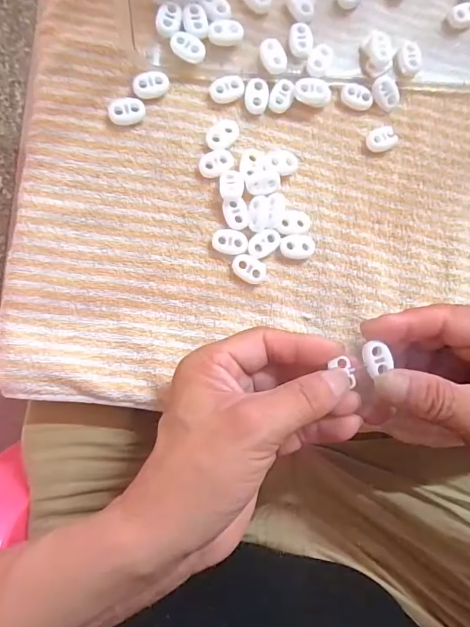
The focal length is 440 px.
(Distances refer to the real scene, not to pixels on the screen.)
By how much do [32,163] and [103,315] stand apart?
0.10 m

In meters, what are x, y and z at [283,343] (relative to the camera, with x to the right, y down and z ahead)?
(0.026, 0.016, 0.235)

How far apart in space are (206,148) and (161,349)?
0.13 metres

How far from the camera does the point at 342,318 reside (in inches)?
11.34

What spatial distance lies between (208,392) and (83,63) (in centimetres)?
21.8

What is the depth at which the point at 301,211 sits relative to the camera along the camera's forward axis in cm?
28.6

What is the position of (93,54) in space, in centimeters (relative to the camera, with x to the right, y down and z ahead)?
(-8.7, -16.0, 27.0)

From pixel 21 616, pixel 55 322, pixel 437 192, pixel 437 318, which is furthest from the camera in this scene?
pixel 437 192

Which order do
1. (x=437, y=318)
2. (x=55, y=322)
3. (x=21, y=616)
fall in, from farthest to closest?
1. (x=55, y=322)
2. (x=437, y=318)
3. (x=21, y=616)

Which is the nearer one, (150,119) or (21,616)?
(21,616)

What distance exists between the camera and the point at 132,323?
270 millimetres

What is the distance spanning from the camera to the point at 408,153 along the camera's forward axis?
30.0 cm

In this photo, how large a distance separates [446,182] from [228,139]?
15.4 cm

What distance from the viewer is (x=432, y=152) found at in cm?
30.2

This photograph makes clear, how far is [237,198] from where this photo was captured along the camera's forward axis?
27.6 cm

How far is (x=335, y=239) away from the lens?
0.29 meters

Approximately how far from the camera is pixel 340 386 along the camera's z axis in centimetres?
22.4

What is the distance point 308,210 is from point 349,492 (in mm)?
240

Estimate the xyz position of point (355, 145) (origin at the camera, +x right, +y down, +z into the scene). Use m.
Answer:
(0.082, -0.113, 0.296)

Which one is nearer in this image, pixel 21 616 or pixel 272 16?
pixel 21 616

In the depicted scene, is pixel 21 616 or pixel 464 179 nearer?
pixel 21 616

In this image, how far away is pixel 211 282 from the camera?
0.912 feet

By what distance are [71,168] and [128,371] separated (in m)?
0.13
